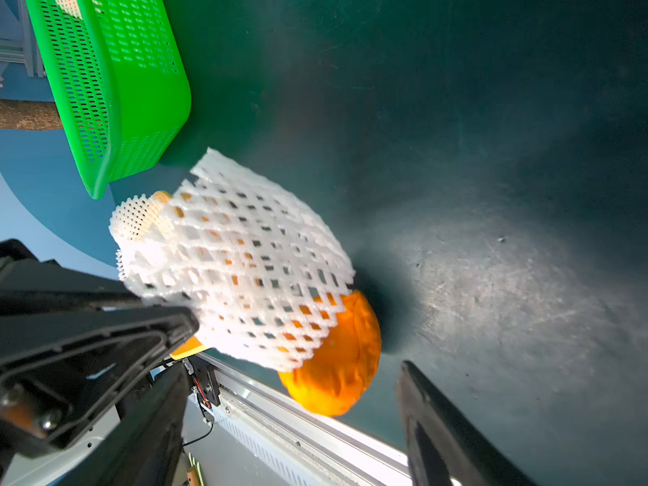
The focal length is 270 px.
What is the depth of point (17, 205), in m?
0.643
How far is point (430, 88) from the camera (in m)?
0.147
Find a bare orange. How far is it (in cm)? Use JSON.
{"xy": [337, 366], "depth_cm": 15.7}
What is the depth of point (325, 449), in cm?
28.8
